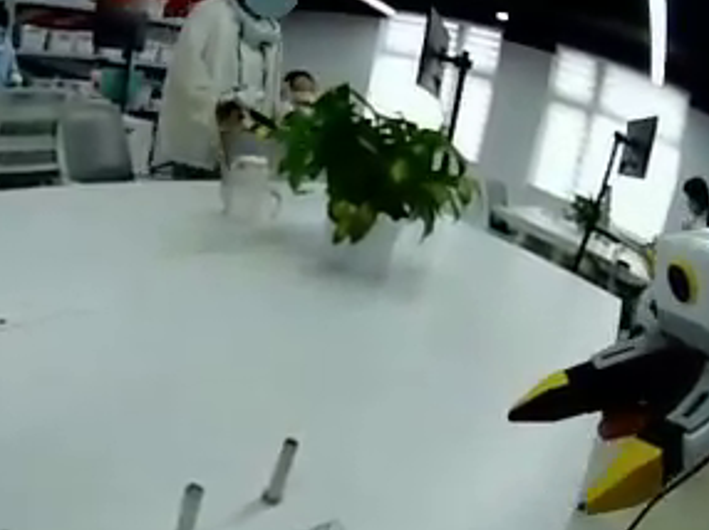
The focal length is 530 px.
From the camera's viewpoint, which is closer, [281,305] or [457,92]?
[281,305]

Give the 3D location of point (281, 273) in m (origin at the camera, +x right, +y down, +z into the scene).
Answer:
(-0.124, 0.015, 0.884)

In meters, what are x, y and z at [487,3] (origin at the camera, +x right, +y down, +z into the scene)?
(1.686, -2.891, 5.264)

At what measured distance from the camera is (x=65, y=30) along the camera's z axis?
4.678 m

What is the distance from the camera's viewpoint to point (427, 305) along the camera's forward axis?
37.61 inches

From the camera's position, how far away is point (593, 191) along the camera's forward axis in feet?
16.853

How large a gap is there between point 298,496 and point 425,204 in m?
0.647

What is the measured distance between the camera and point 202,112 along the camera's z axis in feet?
5.350

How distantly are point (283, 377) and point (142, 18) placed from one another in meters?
4.069

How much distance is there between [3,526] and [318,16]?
7.225m

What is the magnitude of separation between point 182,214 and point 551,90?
5.362m

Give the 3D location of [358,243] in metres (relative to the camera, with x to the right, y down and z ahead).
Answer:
(0.008, -0.038, 0.964)

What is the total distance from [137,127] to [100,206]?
2504mm

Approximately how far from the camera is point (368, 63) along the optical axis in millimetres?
6254

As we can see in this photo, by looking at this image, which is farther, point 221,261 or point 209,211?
point 209,211

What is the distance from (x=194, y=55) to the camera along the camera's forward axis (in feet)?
5.300

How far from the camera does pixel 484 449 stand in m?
0.548

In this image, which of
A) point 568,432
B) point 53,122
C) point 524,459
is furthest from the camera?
point 53,122

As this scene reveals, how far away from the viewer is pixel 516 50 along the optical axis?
553.2 centimetres

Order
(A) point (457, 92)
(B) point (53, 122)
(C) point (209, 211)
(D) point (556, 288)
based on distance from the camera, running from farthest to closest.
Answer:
(B) point (53, 122) > (A) point (457, 92) > (D) point (556, 288) > (C) point (209, 211)

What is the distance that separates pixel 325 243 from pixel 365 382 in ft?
1.638

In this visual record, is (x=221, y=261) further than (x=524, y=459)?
Yes

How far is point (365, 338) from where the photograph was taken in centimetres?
73.0
